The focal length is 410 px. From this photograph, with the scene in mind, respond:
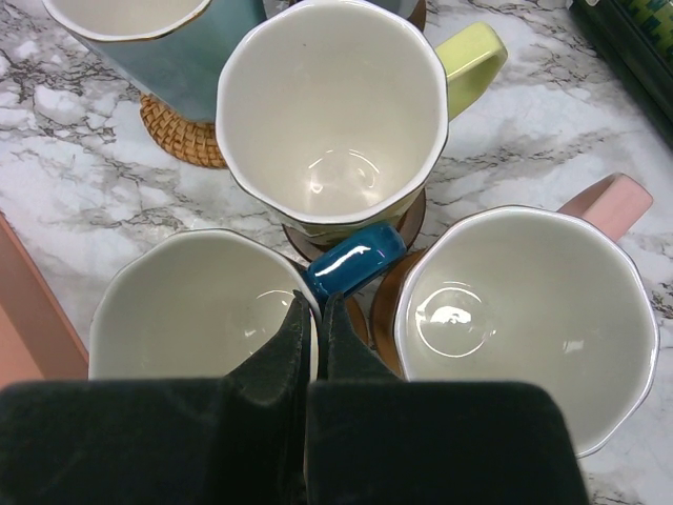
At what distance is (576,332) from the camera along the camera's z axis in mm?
155

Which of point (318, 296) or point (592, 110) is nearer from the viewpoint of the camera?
point (318, 296)

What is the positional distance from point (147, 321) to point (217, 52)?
115 millimetres

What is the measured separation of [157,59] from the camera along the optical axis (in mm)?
163

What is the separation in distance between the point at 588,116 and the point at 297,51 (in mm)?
201

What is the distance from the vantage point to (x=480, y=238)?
150 millimetres

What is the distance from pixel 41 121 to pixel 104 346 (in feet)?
0.72

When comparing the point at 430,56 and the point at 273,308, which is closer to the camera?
the point at 430,56

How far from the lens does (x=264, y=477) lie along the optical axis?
55 millimetres

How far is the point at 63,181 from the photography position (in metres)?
0.27

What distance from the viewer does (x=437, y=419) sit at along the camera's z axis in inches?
1.28

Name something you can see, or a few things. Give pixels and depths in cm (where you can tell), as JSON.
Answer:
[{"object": "pink cup", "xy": [525, 315]}, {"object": "yellowish cup", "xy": [331, 117], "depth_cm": 18.4}, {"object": "dark brown coaster", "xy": [412, 226], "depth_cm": 24.9}, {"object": "blue cup", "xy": [195, 310], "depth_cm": 16.9}]

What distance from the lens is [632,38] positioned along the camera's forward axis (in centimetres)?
22.9

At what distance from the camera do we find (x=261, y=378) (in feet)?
0.27

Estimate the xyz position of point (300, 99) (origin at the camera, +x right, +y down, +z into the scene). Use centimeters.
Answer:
(-1.6, -6.4, 17.0)

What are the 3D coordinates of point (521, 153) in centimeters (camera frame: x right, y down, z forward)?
(11.4, -6.4, 25.7)

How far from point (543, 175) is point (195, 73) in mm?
207

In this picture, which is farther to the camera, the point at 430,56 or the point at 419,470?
the point at 430,56
